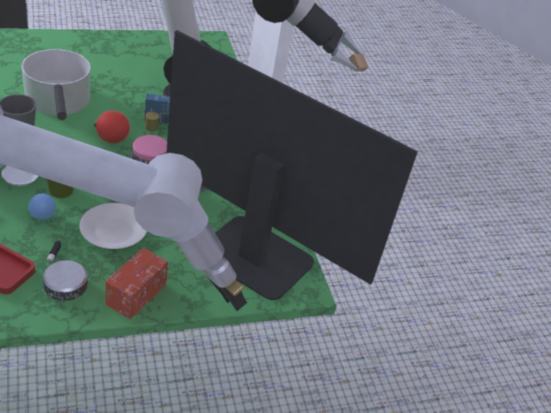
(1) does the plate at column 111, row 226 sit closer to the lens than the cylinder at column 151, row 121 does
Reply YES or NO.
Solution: YES
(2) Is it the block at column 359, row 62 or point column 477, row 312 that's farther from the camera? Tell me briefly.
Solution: My answer is point column 477, row 312.
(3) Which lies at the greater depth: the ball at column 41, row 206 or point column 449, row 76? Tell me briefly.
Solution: My answer is point column 449, row 76.
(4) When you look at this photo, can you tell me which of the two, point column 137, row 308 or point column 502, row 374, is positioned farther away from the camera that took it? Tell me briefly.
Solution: The more distant is point column 502, row 374.
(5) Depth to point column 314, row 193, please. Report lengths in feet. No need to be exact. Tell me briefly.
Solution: Roughly 5 ft from the viewpoint.
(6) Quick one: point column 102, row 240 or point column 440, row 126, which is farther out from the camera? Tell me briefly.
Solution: Point column 440, row 126, it's more distant.
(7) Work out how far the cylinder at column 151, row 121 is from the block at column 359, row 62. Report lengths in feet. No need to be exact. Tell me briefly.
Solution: Approximately 2 ft.
